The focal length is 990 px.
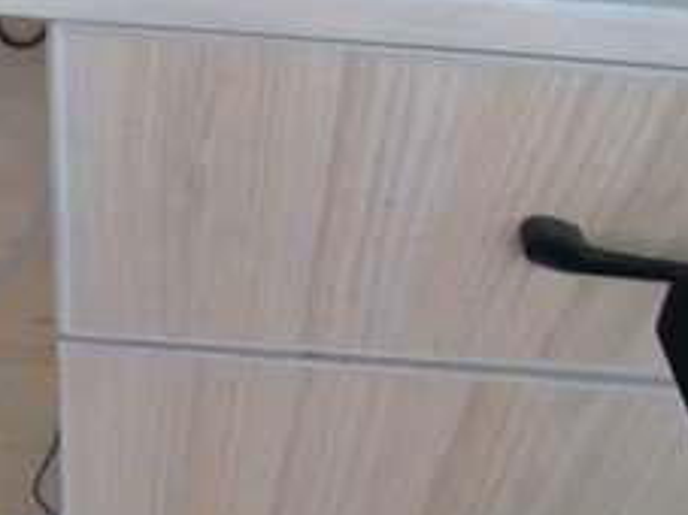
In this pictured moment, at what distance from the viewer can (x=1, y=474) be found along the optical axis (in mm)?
1145

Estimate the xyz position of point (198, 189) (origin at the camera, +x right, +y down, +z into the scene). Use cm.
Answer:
(-4.8, -2.2, 32.5)

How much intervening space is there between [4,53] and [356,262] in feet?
1.92

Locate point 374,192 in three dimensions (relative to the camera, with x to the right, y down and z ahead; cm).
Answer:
(0.8, -2.1, 33.2)

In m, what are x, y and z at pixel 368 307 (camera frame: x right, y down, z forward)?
(0.007, 0.019, 0.364)

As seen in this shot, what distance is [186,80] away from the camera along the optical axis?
30.1 cm

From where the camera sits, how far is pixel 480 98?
31.5cm

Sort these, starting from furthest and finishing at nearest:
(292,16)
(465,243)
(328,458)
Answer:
(328,458)
(465,243)
(292,16)

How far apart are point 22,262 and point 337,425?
0.63 metres

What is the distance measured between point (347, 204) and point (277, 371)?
81mm

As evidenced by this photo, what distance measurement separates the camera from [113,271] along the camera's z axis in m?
0.34

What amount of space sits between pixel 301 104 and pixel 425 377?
0.427 ft

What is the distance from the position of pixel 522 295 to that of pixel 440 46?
0.345ft

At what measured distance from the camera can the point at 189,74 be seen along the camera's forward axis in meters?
0.30

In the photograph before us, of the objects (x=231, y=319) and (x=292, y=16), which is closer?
(x=292, y=16)

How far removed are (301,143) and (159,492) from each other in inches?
7.25

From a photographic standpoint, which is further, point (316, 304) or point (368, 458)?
point (368, 458)

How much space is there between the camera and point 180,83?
0.986ft

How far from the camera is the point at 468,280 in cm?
35.9

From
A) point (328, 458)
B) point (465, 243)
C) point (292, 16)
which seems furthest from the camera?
point (328, 458)

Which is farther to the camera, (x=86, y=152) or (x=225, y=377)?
(x=225, y=377)

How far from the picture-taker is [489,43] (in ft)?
0.99

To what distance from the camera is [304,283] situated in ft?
1.16
